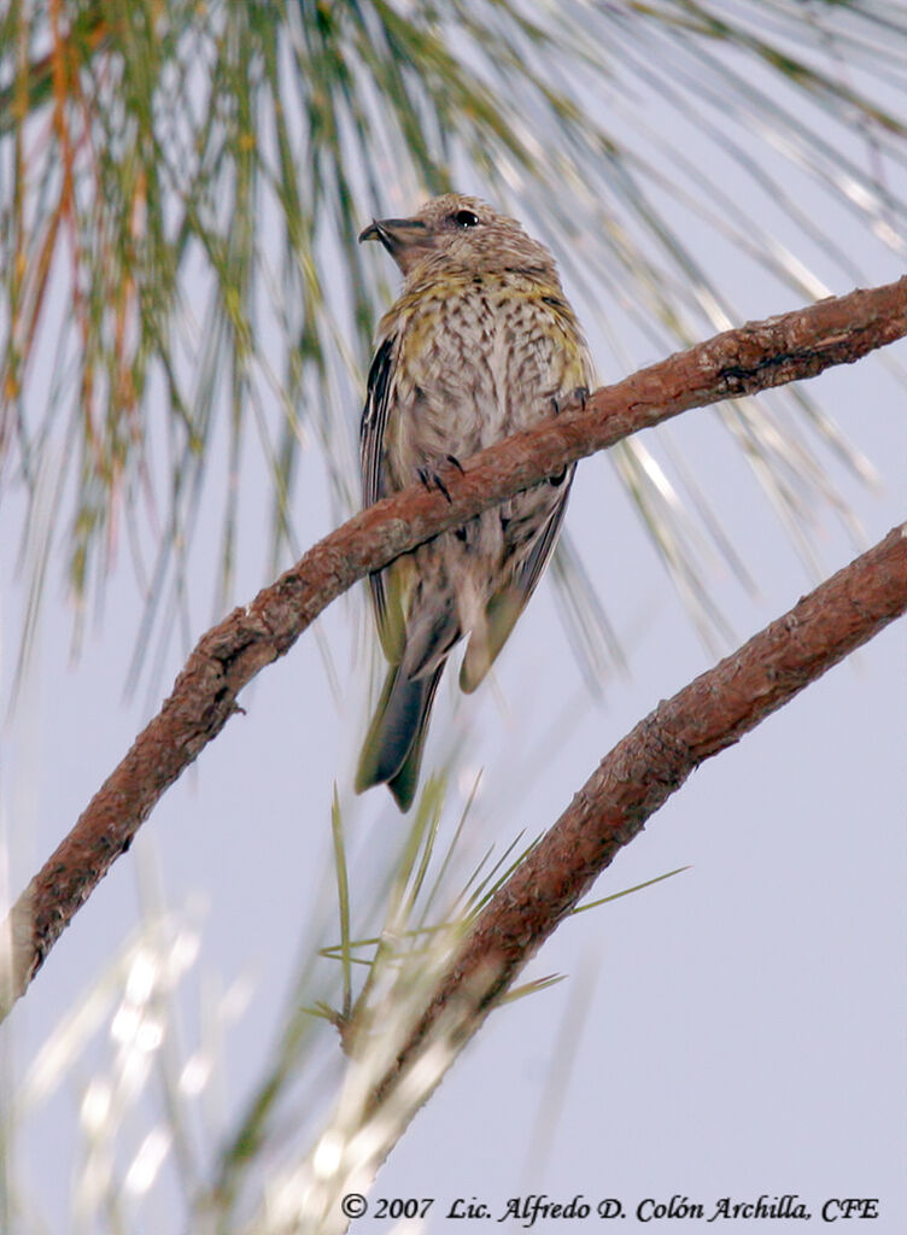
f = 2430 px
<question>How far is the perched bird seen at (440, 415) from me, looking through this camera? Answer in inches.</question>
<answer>21.5</answer>
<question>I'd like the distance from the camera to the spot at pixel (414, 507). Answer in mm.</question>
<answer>397</answer>
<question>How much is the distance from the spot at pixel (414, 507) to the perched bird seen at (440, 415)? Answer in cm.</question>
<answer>15.2</answer>
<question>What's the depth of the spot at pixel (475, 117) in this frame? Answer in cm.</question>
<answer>43.4</answer>
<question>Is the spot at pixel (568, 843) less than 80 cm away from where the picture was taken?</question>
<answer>yep</answer>
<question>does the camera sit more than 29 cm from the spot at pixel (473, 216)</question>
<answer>yep</answer>
